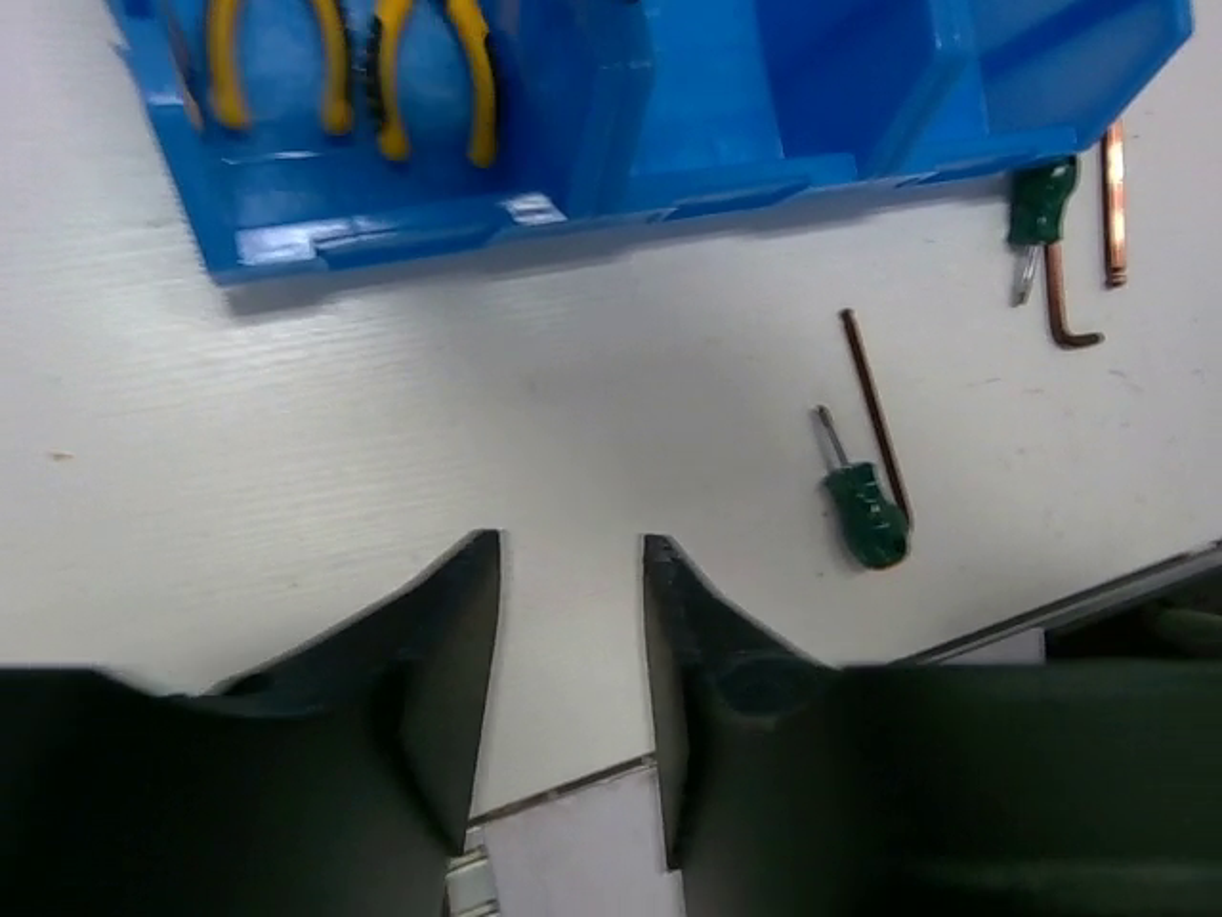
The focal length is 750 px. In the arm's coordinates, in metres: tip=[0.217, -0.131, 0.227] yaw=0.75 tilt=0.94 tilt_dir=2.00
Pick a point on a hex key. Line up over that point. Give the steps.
Hex key: at (877, 409)
Where the gripper would land: (407, 499)
Error right in the image: about 0.268 m
Error up in the image: about 0.047 m
Image right, in the arm's axes = (cos(yaw), sin(yaw)) = (cos(0.75), sin(0.75)) = (0.732, 0.682)
Image up, in the arm's axes = (-sin(yaw), cos(yaw)) = (-0.682, 0.732)
Move = error right * image right + error up * image up = 0.268 * (0.732, 0.682) + 0.047 * (-0.682, 0.732) = (0.164, 0.217) m
Target = tip + move = (0.217, -0.131) + (0.164, 0.217) = (0.381, 0.086) m
Length of the move = sqrt(0.164^2 + 0.217^2) = 0.272 m
Lined up before moving (within 0.02 m)? 0.272 >= 0.02, so no
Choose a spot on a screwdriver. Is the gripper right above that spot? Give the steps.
Screwdriver: at (865, 514)
Where the gripper would land: (407, 499)
Error right in the image: about 0.242 m
Error up in the image: about -0.012 m
Image right, in the arm's axes = (cos(yaw), sin(yaw)) = (cos(0.75), sin(0.75)) = (0.732, 0.682)
Image up, in the arm's axes = (-sin(yaw), cos(yaw)) = (-0.682, 0.732)
Move = error right * image right + error up * image up = 0.242 * (0.732, 0.682) + (-0.012) * (-0.682, 0.732) = (0.185, 0.156) m
Target = tip + move = (0.217, -0.131) + (0.185, 0.156) = (0.402, 0.025) m
Length of the move = sqrt(0.185^2 + 0.156^2) = 0.242 m
Lined up (within 0.02 m)? 0.242 >= 0.02, so no
